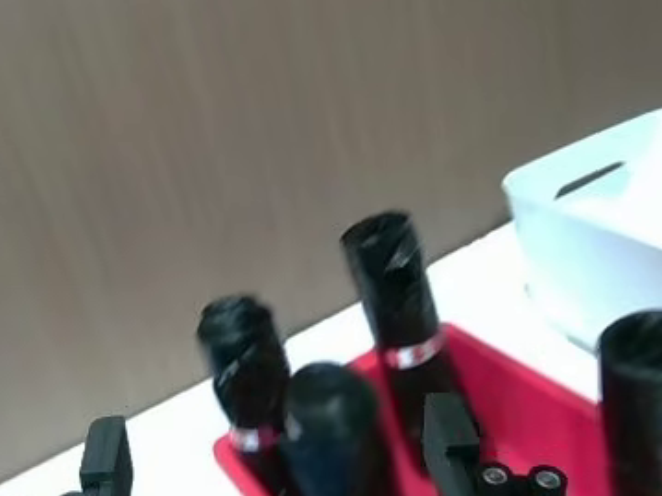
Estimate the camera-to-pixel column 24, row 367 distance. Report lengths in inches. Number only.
20.1
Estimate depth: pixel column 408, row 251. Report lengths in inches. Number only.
16.0
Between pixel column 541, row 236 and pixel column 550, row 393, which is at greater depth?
pixel column 541, row 236
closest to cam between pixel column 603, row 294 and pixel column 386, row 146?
pixel column 603, row 294
